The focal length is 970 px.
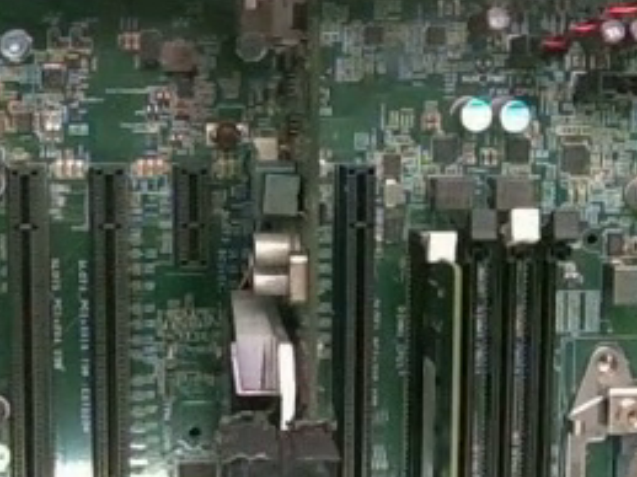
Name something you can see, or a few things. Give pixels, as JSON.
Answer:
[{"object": "gpu", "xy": [279, 296]}]

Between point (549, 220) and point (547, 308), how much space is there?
28 millimetres

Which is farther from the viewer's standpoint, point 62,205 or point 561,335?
point 561,335

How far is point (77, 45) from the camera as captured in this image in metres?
0.23

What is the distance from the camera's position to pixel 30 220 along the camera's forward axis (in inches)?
9.19

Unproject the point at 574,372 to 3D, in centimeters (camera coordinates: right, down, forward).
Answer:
(6.6, 3.4, 26.3)

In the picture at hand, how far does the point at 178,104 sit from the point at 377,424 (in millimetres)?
97

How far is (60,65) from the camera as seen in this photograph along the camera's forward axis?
23.3cm

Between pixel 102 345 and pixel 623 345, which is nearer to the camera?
pixel 102 345

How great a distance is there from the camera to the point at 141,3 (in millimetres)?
234

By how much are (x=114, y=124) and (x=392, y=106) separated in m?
0.07

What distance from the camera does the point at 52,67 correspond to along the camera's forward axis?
0.23 m

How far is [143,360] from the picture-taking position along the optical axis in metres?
0.25

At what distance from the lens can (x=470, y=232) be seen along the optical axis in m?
0.24

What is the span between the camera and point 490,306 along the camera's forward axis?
255 mm

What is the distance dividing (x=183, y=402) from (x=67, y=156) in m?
0.07

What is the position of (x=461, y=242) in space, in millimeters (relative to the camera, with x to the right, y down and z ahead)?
(34, 0, 242)
